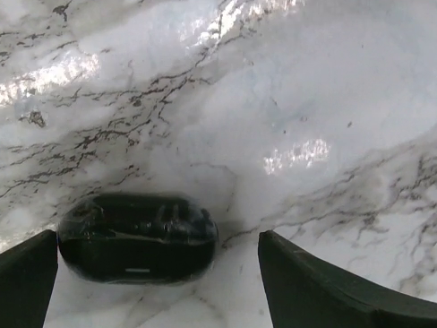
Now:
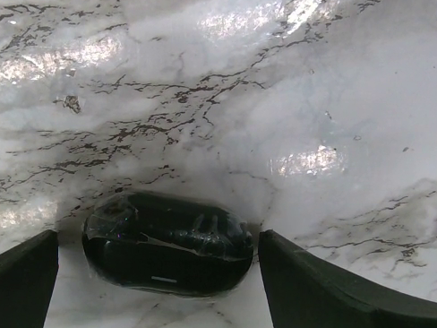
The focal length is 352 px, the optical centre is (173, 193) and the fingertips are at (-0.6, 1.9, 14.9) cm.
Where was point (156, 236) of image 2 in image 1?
[123, 231]
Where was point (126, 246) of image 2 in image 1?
[98, 243]
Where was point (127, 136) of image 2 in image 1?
[91, 143]
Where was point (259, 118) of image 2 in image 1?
[210, 112]
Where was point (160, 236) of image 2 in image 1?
[127, 230]
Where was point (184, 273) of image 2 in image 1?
[154, 262]
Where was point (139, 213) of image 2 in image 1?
[104, 212]
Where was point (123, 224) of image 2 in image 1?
[91, 224]
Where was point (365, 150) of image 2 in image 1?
[313, 129]
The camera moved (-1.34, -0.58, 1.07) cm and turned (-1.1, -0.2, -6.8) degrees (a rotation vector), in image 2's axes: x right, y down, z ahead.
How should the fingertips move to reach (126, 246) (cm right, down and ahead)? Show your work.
Same point in image 1: (98, 243)
Lens distortion: small
Corrected for the turn = (98, 243) rotated by (1.1, 0.2, 6.8) degrees = (94, 227)
Parallax in x = 94 - 126 = -32 px
Pixels from centre = 94 - 173 = -79 px
Depth = (focal length * move right - pixels from centre * move ahead) / parallax = (352 * (-1.34) - (-79) * 1.07) / (-32) = (-471.68 - (-84.53)) / (-32) = -387.15 / (-32) = 12.1 cm
Right of the camera = (x - centre x) * depth / focal length = (126 - 173) * 12.1 / 352 = -1.6 cm
Down from the camera = (y - centre y) * depth / focal length = (246 - 193) * 12.1 / 352 = 1.8 cm
From the fingertips = (right, down, depth) - fingertips = (-1.6, 1.8, 12.1) - (-0.6, 1.9, 14.9) = (-1.0, -0.1, -2.8) cm
Is that point where the fingertips would close? no
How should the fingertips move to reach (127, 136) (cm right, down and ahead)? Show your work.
Same point in image 1: (91, 143)
Lens distortion: small
Corrected for the turn = (91, 143) rotated by (1.1, 0.2, 6.8) degrees = (99, 127)
Parallax in x = 99 - 127 = -28 px
Pixels from centre = 99 - 173 = -74 px
Depth = (focal length * move right - pixels from centre * move ahead) / parallax = (352 * (-1.34) - (-74) * 1.07) / (-28) = (-471.68 - (-79.18)) / (-28) = -392.5 / (-28) = 14.0 cm
Right of the camera = (x - centre x) * depth / focal length = (127 - 173) * 14.0 / 352 = -1.8 cm
Down from the camera = (y - centre y) * depth / focal length = (136 - 193) * 14.0 / 352 = -2.3 cm
From the fingertips = (right, down, depth) - fingertips = (-1.8, -2.3, 14.0) - (-0.6, 1.9, 14.9) = (-1.2, -4.2, -0.9) cm
Is that point where the fingertips would close? no
